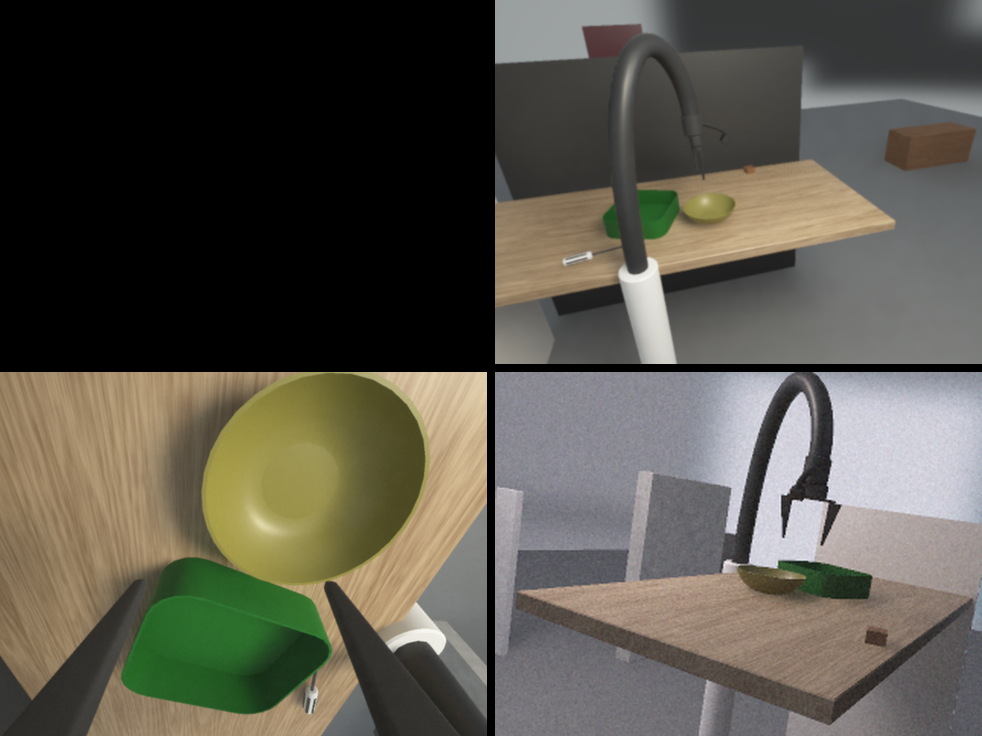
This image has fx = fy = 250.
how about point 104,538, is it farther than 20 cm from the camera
yes
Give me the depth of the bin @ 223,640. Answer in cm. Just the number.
34
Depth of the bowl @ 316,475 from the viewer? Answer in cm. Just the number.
21
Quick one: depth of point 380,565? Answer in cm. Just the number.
28
